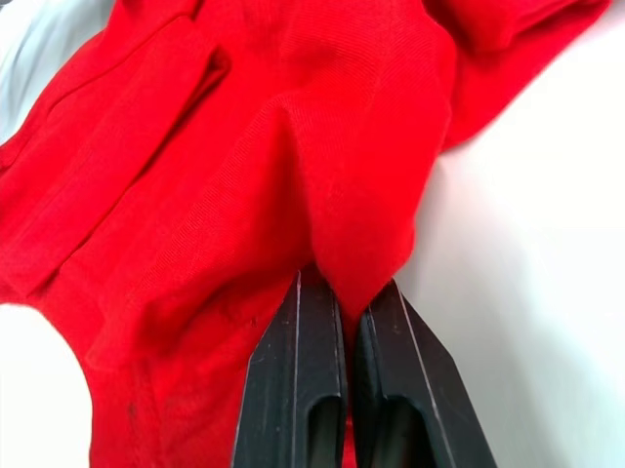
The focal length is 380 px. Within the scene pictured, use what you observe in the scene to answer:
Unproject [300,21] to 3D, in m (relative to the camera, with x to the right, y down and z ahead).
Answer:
(-0.003, -0.054, 0.098)

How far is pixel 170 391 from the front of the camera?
105 millimetres

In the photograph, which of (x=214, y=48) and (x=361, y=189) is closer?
(x=361, y=189)

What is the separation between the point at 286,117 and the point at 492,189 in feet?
0.18

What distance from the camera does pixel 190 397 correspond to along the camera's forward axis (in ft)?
0.33

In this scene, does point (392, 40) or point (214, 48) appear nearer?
point (392, 40)

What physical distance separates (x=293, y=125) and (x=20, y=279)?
0.473ft

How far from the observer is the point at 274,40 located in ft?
0.40

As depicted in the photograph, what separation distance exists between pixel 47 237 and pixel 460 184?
6.33 inches

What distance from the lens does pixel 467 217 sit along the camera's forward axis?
9.5cm

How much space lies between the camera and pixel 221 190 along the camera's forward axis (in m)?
0.09

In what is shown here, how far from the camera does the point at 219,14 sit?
14.6 centimetres

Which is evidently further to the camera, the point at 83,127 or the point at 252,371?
the point at 83,127

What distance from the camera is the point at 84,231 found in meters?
0.16

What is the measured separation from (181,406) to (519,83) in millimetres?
126

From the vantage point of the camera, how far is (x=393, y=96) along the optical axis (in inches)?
3.14

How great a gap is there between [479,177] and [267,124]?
0.06 metres

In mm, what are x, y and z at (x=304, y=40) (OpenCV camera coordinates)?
(-2, -50, 99)

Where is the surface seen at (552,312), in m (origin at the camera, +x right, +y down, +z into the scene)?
(0.055, 0.019, 0.086)

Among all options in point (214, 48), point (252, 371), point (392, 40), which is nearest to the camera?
point (252, 371)

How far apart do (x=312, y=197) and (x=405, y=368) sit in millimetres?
34

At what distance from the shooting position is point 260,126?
91mm

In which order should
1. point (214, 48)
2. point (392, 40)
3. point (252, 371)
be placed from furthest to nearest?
point (214, 48), point (392, 40), point (252, 371)
